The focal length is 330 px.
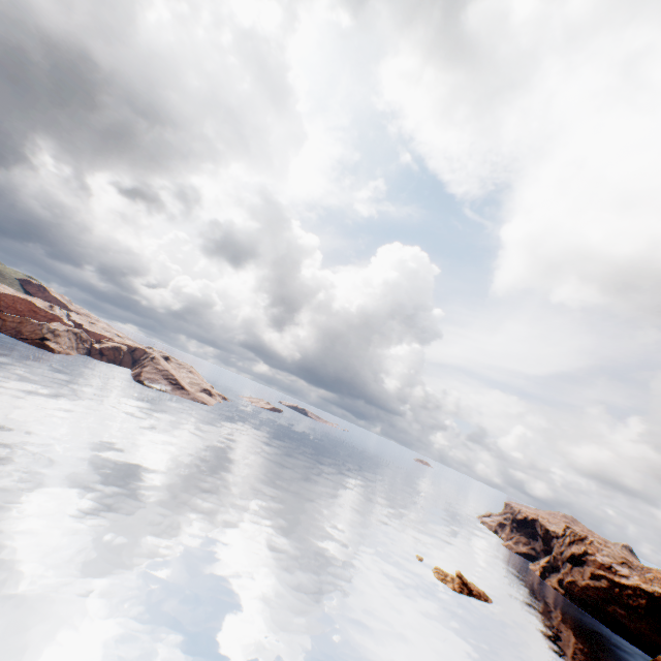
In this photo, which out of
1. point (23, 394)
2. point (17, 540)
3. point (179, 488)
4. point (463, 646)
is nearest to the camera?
point (17, 540)

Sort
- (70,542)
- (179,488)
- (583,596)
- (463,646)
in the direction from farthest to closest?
(583,596), (179,488), (463,646), (70,542)

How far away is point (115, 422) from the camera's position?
67.8 meters

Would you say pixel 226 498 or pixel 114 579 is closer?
pixel 114 579

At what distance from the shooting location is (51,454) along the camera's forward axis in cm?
4497

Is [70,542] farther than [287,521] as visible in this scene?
No

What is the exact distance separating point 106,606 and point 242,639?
11326 mm

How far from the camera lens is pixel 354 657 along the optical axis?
3166cm

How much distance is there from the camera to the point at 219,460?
237 ft

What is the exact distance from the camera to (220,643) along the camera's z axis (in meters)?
27.0

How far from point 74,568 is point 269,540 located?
80.6ft

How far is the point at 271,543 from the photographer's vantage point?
4619 cm

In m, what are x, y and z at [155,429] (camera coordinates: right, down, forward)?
(-39.56, 22.29, 74.69)

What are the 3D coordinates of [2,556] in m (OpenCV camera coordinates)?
(-26.35, 18.14, 26.56)

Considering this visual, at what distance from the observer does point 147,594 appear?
2877 centimetres

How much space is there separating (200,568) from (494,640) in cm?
4171

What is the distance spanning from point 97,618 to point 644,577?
3768 inches

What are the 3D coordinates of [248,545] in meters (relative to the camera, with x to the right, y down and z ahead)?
(-10.74, 28.16, 43.22)

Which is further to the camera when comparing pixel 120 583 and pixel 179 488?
pixel 179 488

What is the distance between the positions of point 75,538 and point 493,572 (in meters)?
82.4

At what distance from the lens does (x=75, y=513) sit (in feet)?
116

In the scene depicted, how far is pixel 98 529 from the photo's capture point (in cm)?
3431

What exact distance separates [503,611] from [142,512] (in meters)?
60.4
